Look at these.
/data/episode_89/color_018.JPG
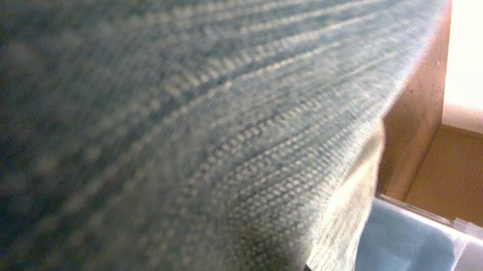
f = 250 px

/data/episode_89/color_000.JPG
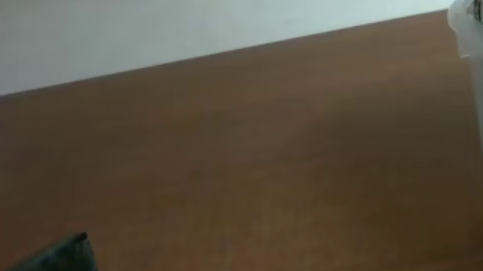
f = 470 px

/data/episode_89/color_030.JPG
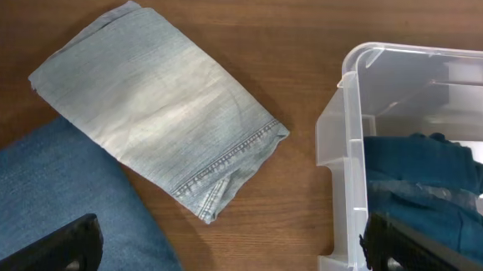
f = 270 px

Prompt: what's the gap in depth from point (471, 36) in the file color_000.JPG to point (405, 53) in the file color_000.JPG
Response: 0.273 meters

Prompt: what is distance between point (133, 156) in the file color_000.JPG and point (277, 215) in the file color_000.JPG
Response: 0.189 meters

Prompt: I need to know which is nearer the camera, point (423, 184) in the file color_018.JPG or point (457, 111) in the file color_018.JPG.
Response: point (457, 111) in the file color_018.JPG

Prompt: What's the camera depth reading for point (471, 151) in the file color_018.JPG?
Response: 0.874 meters

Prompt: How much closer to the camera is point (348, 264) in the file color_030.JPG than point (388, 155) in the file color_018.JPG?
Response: 0.175 meters

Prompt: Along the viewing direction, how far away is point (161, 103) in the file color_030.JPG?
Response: 0.303 meters

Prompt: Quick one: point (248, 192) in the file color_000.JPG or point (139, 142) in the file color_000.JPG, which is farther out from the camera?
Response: point (139, 142) in the file color_000.JPG

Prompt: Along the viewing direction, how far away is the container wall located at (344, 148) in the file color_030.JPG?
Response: 0.217 meters

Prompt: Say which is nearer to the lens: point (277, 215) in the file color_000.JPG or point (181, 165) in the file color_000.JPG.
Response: point (277, 215) in the file color_000.JPG

